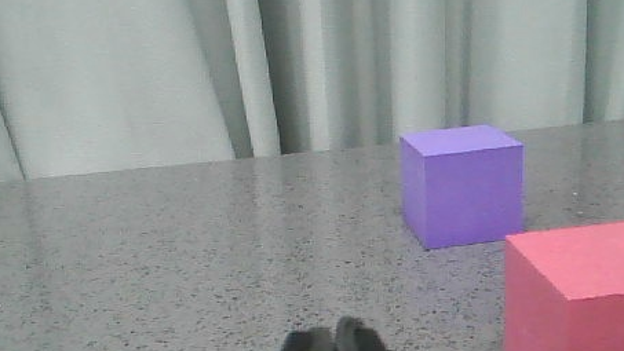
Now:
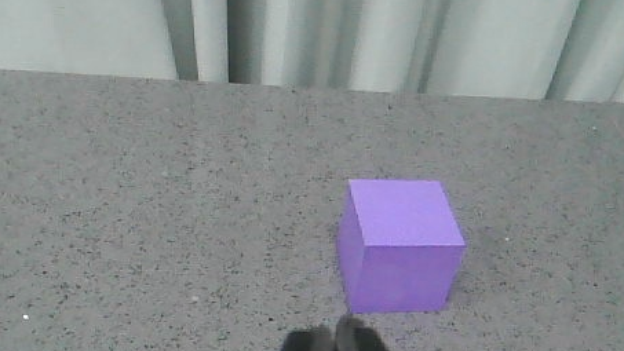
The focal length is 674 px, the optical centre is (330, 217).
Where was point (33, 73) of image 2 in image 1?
[108, 171]
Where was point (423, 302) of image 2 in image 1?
[500, 225]
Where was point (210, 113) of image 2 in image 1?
[267, 169]
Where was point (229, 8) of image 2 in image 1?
[273, 91]
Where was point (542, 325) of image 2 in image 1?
out of view
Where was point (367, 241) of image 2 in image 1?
[425, 152]
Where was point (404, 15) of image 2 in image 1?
[429, 63]
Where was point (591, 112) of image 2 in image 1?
out of view
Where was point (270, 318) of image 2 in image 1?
[346, 261]
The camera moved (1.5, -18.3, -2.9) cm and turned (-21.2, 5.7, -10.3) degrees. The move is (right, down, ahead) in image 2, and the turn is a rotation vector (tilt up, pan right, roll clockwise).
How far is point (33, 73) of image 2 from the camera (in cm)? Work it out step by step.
In image 1: (108, 171)
Lens distortion: small
Without the rotation = (108, 171) rotated by (21.2, -5.7, 10.3) degrees = (38, -160)
Disparity in y = -160 - 73 = -233 px
Pixels from centre = -160 - 217 = -377 px
Depth = (focal length · move down - pixels from centre · move ahead) / disparity = (674 · (-18.3) - (-377) · (-2.9)) / (-233) = (-12334.2 - 1093.3) / (-233) = -13427.5 / (-233) = 57.6 cm
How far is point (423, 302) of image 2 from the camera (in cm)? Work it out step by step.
In image 1: (500, 225)
Lens distortion: small
Without the rotation = (500, 225) rotated by (21.2, -5.7, 10.3) degrees = (456, -5)
Disparity in y = -5 - 302 = -307 px
Pixels from centre = -5 - 217 = -222 px
Depth = (focal length · move down - pixels from centre · move ahead) / disparity = (674 · (-18.3) - (-222) · (-2.9)) / (-307) = (-12334.2 - 643.8) / (-307) = -12978 / (-307) = 42.3 cm
